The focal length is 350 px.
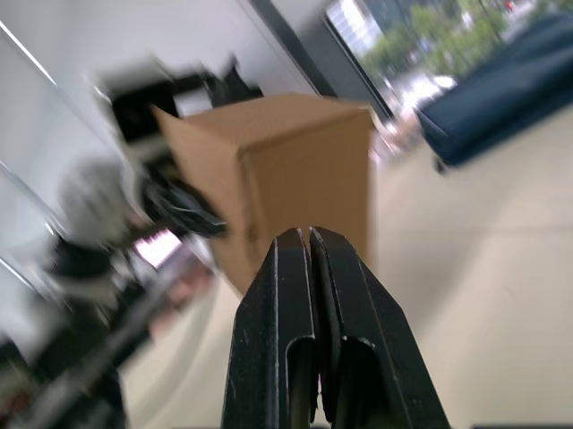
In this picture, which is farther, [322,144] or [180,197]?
[180,197]

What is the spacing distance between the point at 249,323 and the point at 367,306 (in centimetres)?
2.2

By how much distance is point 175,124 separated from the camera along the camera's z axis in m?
0.181

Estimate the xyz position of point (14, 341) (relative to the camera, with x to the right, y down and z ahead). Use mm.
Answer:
(-241, 113, 304)

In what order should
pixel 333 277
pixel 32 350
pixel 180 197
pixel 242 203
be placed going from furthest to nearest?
1. pixel 32 350
2. pixel 180 197
3. pixel 242 203
4. pixel 333 277

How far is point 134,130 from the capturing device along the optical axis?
8.18 inches

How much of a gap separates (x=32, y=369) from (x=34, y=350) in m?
0.015

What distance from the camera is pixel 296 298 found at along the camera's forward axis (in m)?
0.064

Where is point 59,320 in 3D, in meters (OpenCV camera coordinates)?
(-0.192, 0.090, 0.291)

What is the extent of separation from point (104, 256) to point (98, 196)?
5.6 cm

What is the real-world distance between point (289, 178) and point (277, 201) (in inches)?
0.41

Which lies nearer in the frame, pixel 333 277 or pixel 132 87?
pixel 333 277

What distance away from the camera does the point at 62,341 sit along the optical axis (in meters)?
0.292

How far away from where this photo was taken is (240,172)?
129 mm

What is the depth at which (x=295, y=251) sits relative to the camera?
0.077 m

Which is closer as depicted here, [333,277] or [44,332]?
[333,277]

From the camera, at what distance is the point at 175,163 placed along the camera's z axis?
0.209m

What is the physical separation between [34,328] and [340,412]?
0.331m

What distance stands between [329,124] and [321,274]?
0.265 ft

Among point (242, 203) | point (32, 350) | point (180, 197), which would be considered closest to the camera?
point (242, 203)

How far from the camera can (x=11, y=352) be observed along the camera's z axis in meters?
0.303

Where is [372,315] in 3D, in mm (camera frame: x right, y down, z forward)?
(15, 18, 62)

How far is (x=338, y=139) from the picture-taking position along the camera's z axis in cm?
14.1
